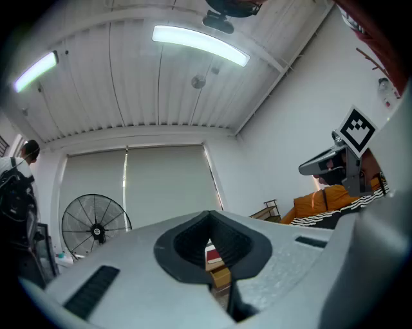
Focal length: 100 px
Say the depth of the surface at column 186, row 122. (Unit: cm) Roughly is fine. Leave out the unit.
215
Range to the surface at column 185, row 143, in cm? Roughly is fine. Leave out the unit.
226
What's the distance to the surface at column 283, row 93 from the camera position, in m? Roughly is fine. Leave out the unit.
1.40
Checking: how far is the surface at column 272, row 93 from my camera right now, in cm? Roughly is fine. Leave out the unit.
160
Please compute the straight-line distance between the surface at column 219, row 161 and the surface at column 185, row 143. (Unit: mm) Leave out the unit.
905
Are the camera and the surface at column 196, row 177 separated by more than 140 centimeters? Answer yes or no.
yes
